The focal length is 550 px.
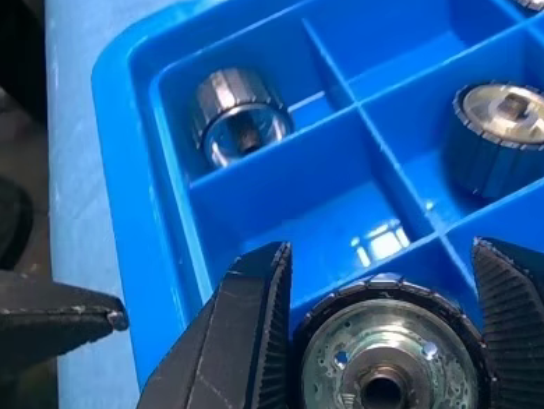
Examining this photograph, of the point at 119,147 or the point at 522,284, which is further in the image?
the point at 119,147

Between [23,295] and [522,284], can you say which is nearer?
[522,284]

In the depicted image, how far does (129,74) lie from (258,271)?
11.3 cm

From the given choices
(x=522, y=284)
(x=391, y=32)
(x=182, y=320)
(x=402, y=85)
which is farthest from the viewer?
(x=391, y=32)

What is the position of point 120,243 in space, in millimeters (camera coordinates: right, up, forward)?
(-37, -10, 142)

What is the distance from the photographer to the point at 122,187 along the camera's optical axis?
0.499 feet

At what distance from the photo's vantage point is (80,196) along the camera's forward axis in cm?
24.0

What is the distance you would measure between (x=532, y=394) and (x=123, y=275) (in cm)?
9.5

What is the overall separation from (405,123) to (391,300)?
0.089 m

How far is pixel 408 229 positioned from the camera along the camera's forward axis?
0.550 feet

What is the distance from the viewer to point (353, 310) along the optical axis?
9.7cm

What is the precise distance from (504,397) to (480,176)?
87 mm

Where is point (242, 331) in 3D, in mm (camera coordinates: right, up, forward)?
(-4, -16, 72)

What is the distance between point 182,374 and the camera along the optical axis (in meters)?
0.067

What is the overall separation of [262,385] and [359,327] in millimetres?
35

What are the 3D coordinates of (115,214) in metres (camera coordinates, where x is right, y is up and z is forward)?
(-0.040, -0.002, 0.148)

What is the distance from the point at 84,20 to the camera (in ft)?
1.069

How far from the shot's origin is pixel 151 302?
0.428 feet

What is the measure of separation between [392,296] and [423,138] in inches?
3.75

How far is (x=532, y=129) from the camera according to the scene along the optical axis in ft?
0.501

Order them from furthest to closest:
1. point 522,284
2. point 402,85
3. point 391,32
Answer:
point 391,32, point 402,85, point 522,284

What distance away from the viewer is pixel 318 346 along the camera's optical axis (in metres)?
0.097
